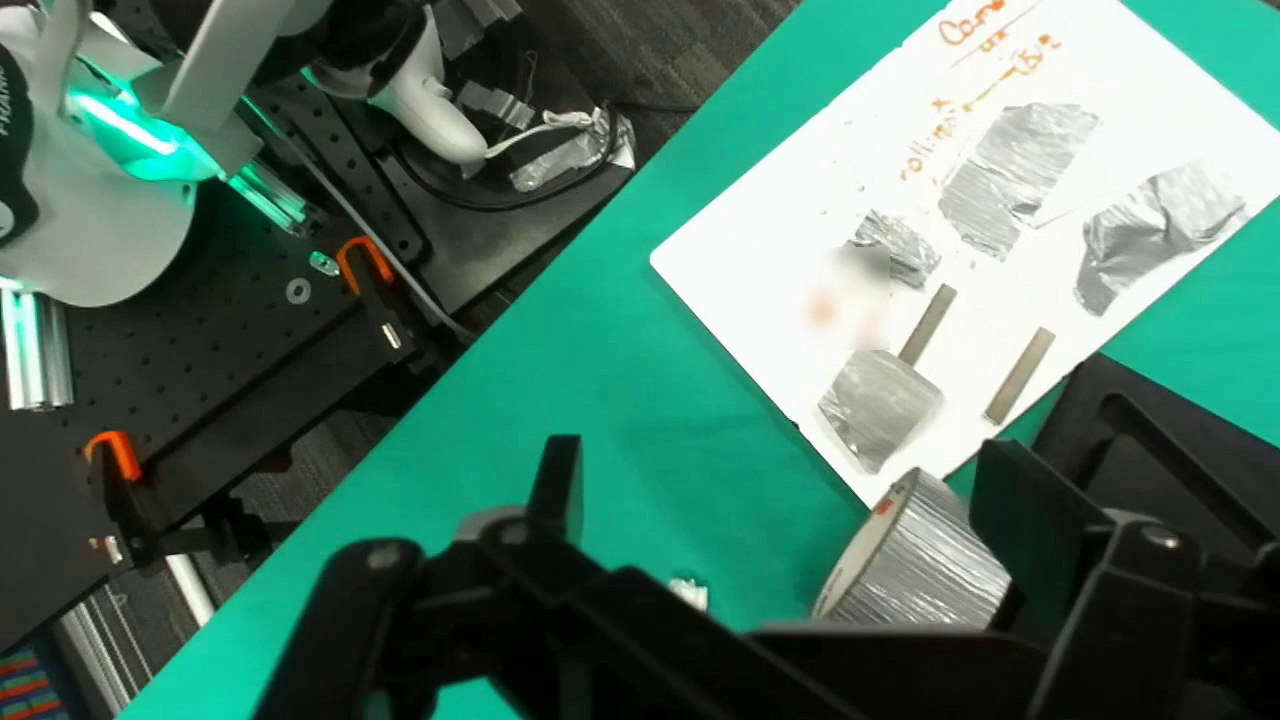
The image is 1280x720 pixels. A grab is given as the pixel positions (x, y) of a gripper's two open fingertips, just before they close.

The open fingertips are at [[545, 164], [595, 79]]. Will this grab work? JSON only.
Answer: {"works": false, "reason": "slips"}

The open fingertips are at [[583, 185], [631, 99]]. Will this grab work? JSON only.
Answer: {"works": true}

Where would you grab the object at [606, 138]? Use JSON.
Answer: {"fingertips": [[533, 116], [623, 178]]}

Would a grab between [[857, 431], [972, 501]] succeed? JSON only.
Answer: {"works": false, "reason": "slips"}

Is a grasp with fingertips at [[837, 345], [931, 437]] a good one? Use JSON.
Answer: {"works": true}

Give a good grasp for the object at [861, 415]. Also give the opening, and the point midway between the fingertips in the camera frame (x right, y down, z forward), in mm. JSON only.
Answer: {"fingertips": [[825, 354], [926, 447]], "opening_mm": 72, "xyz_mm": [125, 19, 398]}

